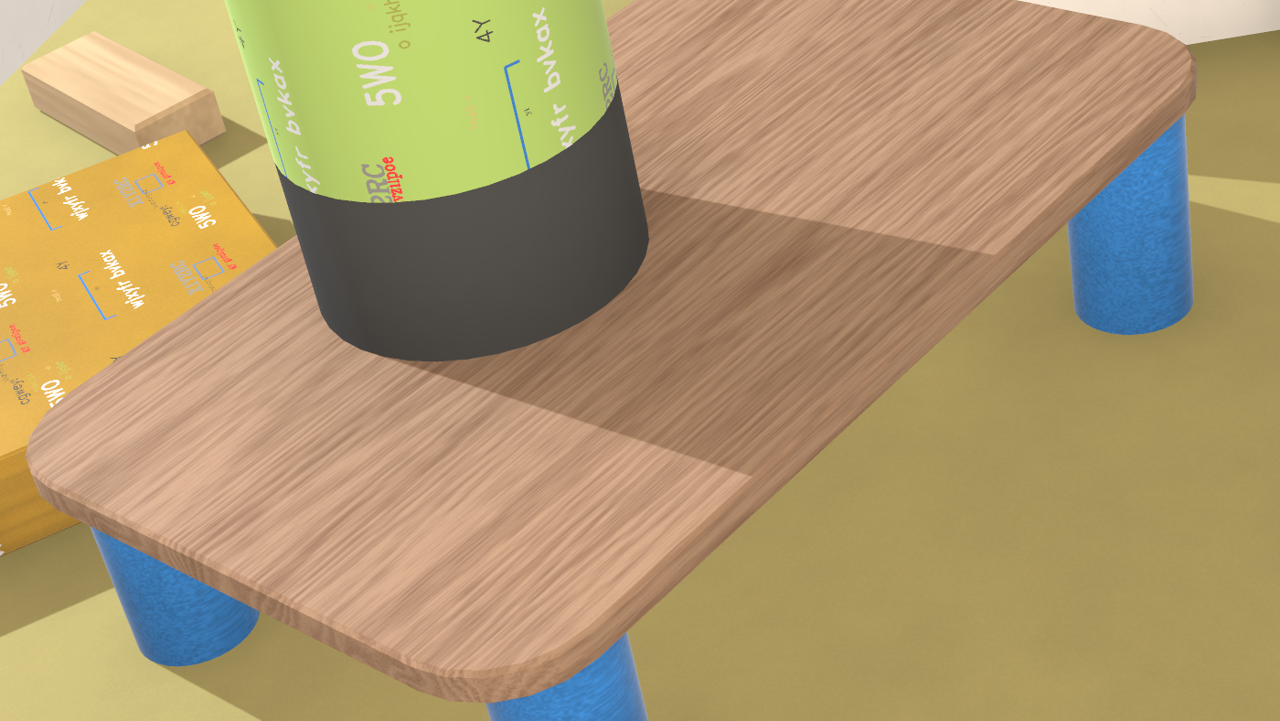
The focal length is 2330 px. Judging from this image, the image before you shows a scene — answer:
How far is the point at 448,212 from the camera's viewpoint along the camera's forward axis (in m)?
0.474

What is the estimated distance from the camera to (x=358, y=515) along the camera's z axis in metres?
0.456

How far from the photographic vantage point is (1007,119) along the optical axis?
0.536 meters

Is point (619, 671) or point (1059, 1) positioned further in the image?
point (1059, 1)

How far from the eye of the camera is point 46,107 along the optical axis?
30.11 inches

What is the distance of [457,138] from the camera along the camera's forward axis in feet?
1.524

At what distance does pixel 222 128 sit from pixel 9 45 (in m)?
0.493

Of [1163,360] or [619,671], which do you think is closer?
[619,671]

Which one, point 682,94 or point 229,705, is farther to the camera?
point 682,94

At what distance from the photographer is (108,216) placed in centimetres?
64.9

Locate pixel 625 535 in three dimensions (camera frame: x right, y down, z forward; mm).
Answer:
(-3, 33, 437)

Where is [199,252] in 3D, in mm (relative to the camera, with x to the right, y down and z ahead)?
(-118, -29, 623)

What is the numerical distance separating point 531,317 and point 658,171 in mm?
69

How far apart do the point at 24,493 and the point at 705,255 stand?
182mm

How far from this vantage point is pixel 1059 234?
60.7cm

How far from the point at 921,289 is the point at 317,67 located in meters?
0.132

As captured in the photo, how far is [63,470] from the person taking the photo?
0.487 metres

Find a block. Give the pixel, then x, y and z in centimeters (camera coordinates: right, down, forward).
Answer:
(120, 95), at (-16.3, -8.3, 73.3)
